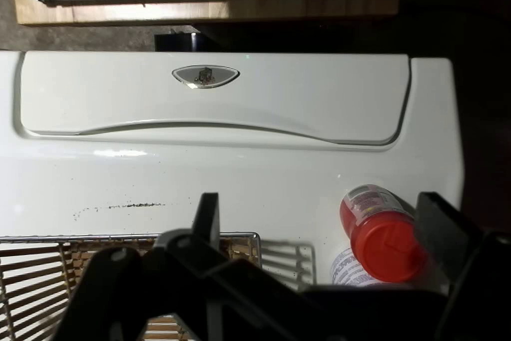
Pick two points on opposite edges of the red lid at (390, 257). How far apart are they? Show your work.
True span: about 7.2 cm
Opposite edges: (372, 216), (402, 281)
Span in pixels = sqrt((402 - 372)^2 + (281 - 216)^2) = 72 px
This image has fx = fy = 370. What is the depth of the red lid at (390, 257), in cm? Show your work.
Distance = focal length * true span / span in pixels = 370 * 7.2 / 72 = 37.0 cm
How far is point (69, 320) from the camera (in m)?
0.083
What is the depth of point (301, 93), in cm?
50.2
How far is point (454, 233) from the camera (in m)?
0.131
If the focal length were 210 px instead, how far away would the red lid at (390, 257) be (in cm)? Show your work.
Distance = focal length * true span / span in pixels = 210 * 7.2 / 72 = 21.0 cm
